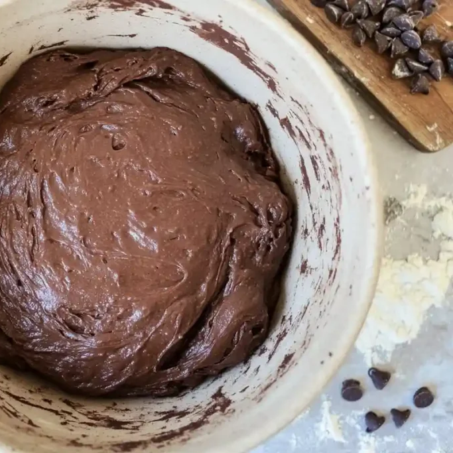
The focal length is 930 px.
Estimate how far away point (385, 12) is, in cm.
43.2
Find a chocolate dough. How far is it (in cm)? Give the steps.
Pixel: (115, 225)
Endpoints: (105, 393), (129, 51)
Apparent span = sqrt((129 - 105)^2 + (393 - 51)^2) = 343 px
Actual span: about 14.0 cm
Distance = focal length * actual span / apparent span = 930 * 14.0 / 343 = 38.0 cm
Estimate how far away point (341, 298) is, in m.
0.347
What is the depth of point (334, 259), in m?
0.357
